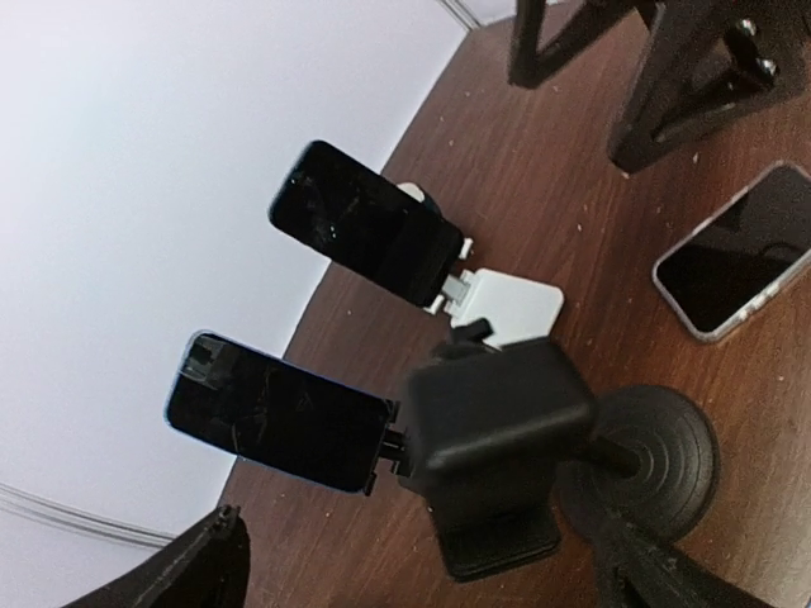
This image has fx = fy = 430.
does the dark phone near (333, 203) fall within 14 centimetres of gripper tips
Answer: no
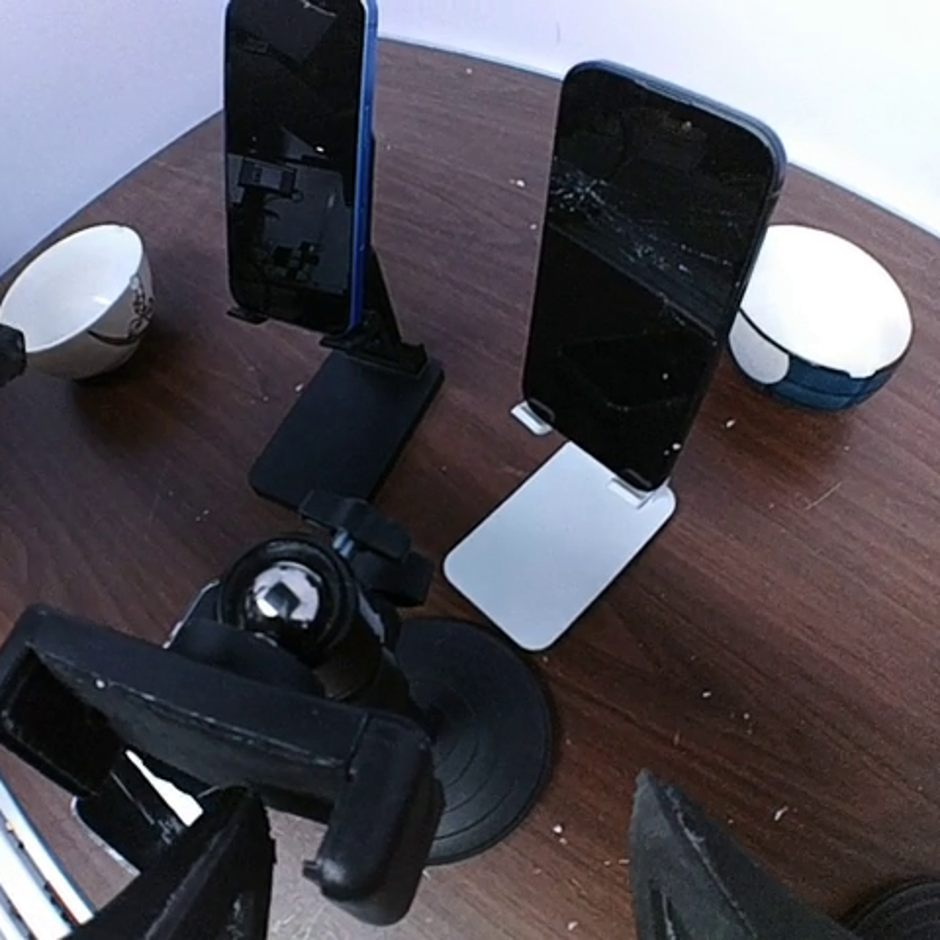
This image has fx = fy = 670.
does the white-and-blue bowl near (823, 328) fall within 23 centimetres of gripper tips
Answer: no
